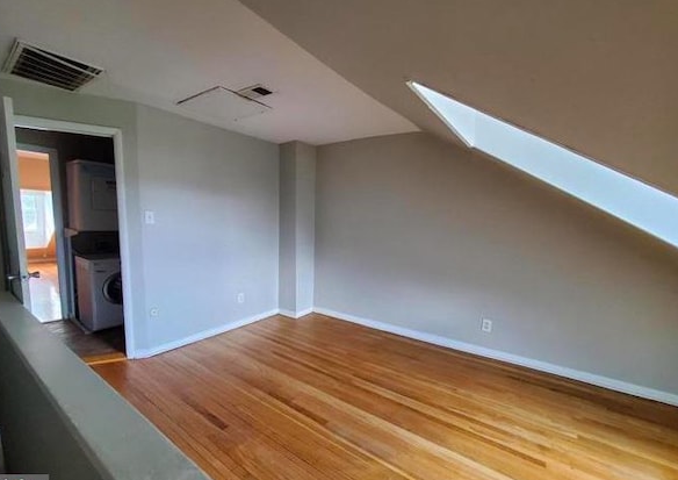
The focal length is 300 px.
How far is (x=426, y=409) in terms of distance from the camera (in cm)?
214

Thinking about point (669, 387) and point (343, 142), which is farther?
point (343, 142)

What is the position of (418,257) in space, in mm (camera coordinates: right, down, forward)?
(895, 196, 3356)

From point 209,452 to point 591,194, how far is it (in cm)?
319

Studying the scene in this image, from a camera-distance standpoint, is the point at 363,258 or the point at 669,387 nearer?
the point at 669,387

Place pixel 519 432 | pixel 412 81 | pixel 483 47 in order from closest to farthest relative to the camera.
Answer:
pixel 483 47 → pixel 412 81 → pixel 519 432

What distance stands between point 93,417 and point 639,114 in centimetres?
176

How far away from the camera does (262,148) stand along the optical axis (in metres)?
3.69

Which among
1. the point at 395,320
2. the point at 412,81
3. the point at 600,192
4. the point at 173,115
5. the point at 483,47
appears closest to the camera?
the point at 483,47

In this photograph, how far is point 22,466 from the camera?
51.5 inches

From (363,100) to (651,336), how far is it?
9.64ft

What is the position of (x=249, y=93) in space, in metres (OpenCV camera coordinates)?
(-0.68, -1.10, 2.22)

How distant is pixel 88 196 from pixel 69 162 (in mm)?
473

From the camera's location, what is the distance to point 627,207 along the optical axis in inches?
88.9

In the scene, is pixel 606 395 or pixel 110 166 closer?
pixel 606 395

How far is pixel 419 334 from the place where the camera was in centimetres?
338

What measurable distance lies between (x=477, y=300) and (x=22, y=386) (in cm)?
325

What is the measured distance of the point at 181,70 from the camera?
6.18 feet

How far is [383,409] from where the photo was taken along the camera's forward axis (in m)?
2.12

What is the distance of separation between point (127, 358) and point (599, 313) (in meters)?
4.18

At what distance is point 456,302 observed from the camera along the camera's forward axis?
315 centimetres

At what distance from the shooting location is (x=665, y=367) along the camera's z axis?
234cm

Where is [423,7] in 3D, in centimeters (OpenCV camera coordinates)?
(26, -73, 93)
